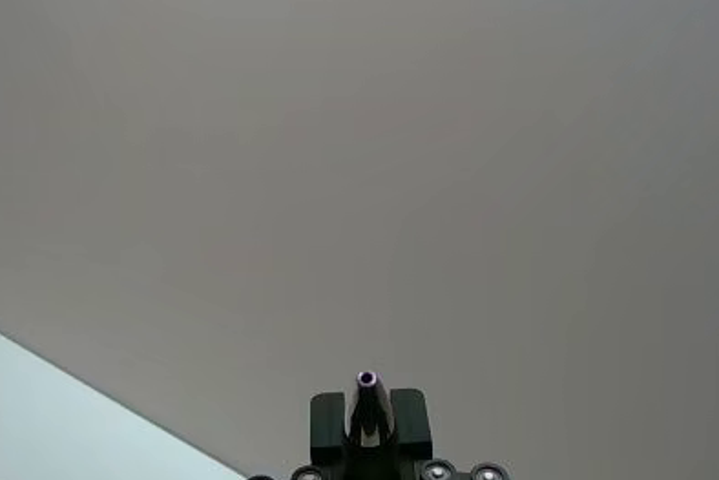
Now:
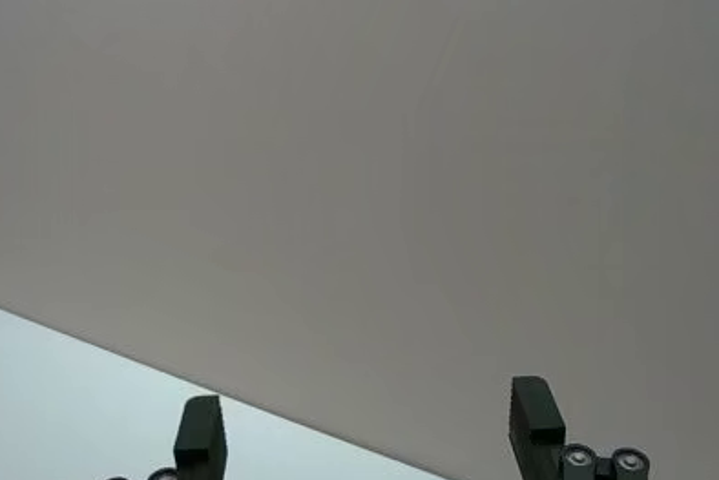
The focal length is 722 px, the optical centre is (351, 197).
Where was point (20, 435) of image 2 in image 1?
out of view
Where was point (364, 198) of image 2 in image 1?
[346, 288]
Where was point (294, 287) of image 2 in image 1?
[269, 354]
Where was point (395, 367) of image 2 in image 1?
hidden
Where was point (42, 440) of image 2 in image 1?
[11, 459]
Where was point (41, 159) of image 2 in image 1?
[50, 191]
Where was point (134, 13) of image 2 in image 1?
[167, 84]
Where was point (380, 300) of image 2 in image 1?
[345, 380]
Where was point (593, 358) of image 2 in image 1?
[524, 466]
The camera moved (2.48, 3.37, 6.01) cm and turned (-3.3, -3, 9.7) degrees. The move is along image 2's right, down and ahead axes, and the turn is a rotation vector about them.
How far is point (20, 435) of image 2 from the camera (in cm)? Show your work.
Match in image 1: out of view, so can't triangulate
Depth by eye ≈ 52.9 cm
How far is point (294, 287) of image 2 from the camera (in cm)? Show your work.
Match in image 1: (269, 354)
Lens distortion: small
With the camera's turn undone = (269, 354) rotated by (3.3, 3, -9.7) degrees = (331, 319)
Shift in x = 331 - 294 = 37 px
Pixels from centre = 331 - 351 = -20 px
Depth = (focal length × move right - pixels from centre × move ahead) / shift = (722 × 2.48 - (-20) × 6.01) / 37 = (1790.56 - (-120.2)) / 37 = 1910.76 / 37 = 51.6 cm
